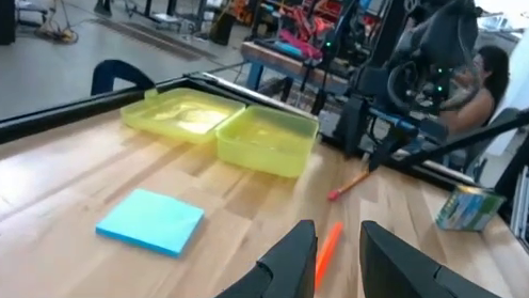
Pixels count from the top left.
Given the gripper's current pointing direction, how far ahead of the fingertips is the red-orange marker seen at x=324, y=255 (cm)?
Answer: Approx. 23.8 cm.
